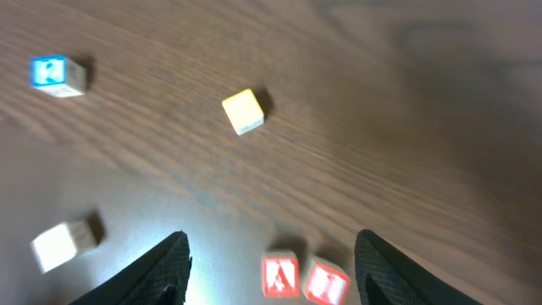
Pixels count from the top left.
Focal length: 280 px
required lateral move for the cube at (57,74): Left.
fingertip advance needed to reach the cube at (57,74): 190 mm.
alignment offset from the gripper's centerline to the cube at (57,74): Left by 201 mm / up by 30 mm.
